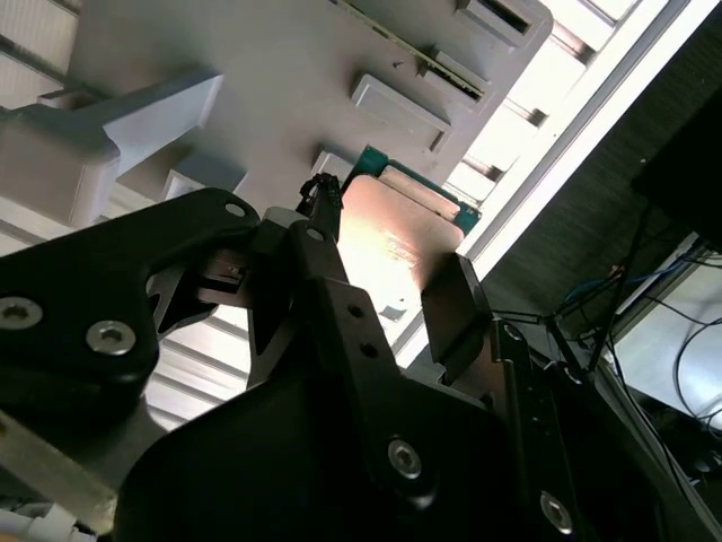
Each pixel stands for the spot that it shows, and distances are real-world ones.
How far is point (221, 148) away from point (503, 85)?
0.166 meters

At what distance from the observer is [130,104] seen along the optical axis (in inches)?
6.46

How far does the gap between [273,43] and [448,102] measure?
0.100 metres

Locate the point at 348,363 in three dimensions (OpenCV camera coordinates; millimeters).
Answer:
(-2, 16, 76)

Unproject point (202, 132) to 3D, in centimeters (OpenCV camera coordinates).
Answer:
(-9.2, -7.9, 26.2)

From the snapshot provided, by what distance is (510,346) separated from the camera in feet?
0.369

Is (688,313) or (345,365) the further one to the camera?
(688,313)

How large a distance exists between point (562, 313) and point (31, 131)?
126.5 centimetres

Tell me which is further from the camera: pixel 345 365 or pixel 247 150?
pixel 247 150

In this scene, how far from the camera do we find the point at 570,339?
1295mm

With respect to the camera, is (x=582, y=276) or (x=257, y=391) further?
(x=582, y=276)

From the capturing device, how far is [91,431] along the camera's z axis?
0.063 metres

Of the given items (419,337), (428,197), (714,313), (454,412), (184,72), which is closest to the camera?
(454,412)

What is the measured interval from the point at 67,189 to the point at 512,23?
20.2cm

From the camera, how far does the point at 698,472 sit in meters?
1.608

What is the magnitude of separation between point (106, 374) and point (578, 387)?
0.102 meters

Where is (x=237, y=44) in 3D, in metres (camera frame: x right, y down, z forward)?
(-0.066, -0.120, 0.238)

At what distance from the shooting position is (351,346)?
8.0 cm

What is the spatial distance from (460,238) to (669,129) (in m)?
1.207

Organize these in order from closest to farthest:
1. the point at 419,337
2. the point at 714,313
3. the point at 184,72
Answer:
the point at 184,72 < the point at 419,337 < the point at 714,313

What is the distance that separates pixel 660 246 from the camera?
120.3 centimetres

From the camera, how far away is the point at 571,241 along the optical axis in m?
1.230

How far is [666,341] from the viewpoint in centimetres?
122.6
